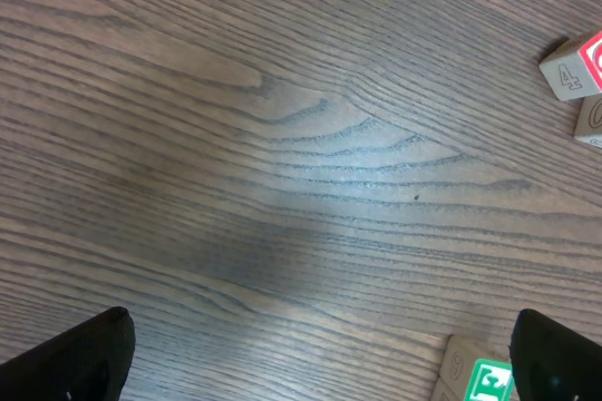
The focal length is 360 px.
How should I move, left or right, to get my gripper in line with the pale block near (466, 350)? right
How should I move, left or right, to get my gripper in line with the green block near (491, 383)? right
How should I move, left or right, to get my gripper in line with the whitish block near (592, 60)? right
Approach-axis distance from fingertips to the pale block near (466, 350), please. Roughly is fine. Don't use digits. four inches
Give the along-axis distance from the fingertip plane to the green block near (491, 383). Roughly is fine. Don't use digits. three inches
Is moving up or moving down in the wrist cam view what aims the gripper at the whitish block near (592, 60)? up
